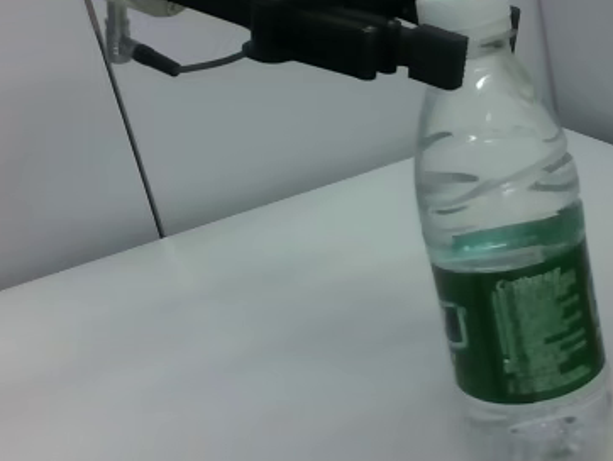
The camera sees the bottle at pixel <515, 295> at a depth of 37.7 cm.
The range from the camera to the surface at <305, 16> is 35.8 cm.
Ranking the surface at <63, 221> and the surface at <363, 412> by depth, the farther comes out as the surface at <63, 221>.
